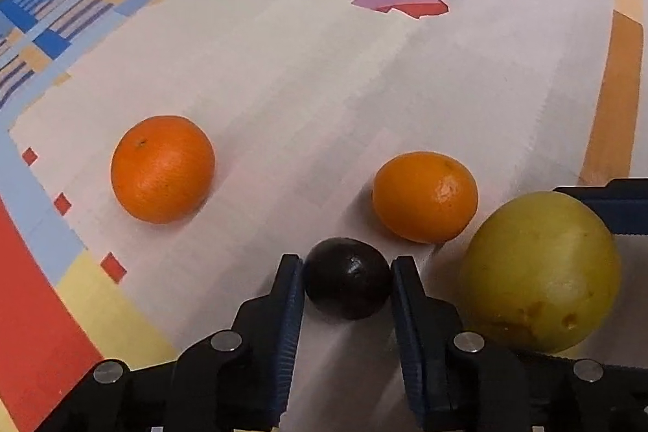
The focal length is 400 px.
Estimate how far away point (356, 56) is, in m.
0.19
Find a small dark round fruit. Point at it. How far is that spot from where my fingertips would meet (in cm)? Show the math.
Where the fingertips would meet: pixel (346, 270), depth ≈ 13.1 cm
Small dark round fruit: pixel (345, 271), depth ≈ 11.0 cm
Forward = object depth − fingertip depth = 11.0 − 13.1 = -2.1 cm
Right of the fingertips ≈ 0.0 cm
Down from the fingertips ≈ -0.5 cm
Total distance = √(forward² + right² + down²) = √((-2.1)² + 0.0² + (-0.5)²) = 2.2 cm
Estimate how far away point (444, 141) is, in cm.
16.1
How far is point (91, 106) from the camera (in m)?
0.18
